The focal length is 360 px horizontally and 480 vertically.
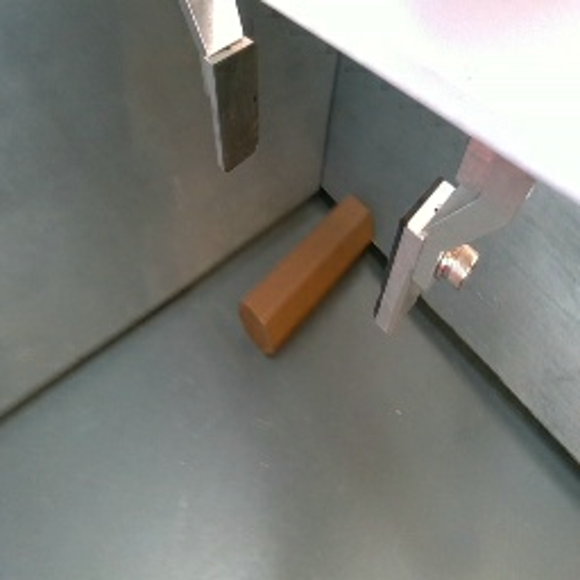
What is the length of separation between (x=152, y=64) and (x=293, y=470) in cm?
19.7

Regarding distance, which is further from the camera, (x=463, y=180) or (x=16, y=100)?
(x=16, y=100)

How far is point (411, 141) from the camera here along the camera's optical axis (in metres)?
0.245

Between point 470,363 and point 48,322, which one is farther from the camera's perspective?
point 470,363

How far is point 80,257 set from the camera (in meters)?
0.204

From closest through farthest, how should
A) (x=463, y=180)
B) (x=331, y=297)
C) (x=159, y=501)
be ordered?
(x=463, y=180), (x=159, y=501), (x=331, y=297)

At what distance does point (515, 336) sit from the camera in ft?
0.675

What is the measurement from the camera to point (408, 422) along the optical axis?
8.15 inches

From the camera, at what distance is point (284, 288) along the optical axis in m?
0.211

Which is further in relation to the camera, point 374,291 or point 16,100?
point 374,291

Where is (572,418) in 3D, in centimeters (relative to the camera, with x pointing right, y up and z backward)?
(15.6, -5.1, -19.0)

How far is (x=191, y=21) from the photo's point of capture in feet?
0.448

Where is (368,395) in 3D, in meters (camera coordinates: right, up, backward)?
(0.051, -0.047, -0.214)

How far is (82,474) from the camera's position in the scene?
7.38 inches

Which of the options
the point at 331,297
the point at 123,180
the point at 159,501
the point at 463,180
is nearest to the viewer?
the point at 463,180

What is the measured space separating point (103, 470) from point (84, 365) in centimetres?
5.3

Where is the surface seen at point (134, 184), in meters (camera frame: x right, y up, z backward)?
(-0.090, 0.049, -0.215)

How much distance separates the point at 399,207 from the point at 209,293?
5.47 inches

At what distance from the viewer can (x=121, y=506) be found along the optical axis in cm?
18.1

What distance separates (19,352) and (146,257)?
0.078 metres

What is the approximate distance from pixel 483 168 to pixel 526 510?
0.167m

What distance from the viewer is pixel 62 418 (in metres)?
0.201

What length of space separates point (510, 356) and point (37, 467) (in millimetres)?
269
